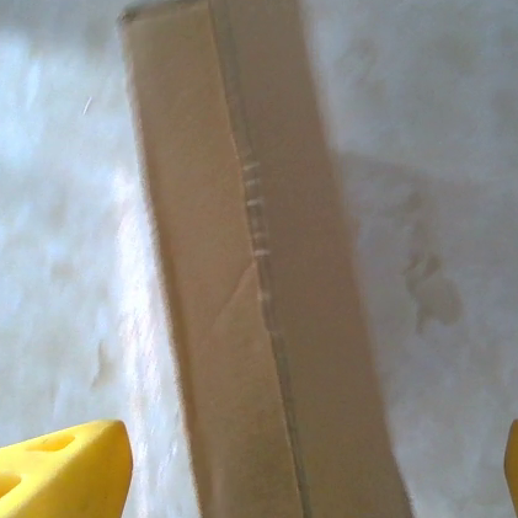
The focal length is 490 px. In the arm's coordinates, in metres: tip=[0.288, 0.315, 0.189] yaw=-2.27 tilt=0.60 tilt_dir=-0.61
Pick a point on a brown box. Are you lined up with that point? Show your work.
Brown box: at (295, 469)
Spot straight below the gripper: (324, 427)
Error right in the picture ≈ -0.006 m
Error up in the picture ≈ -0.009 m
Picture right, in the arm's axes = (cos(yaw), sin(yaw)) = (cos(-2.27), sin(-2.27)) = (-0.644, -0.765)
Picture up, in the arm's axes = (-sin(yaw), cos(yaw)) = (0.765, -0.644)
Move = error right × picture right + error up × picture up = -0.006 × (-0.644, -0.765) + (-0.009) × (0.765, -0.644) = (-0.003, 0.010) m
Goal = tip + move = (0.288, 0.315) + (-0.003, 0.010) = (0.285, 0.325) m
Length of the move = √((-0.003)² + 0.010²) = 0.010 m
Lined up (within 0.02 m)? 0.010 < 0.02, so yes
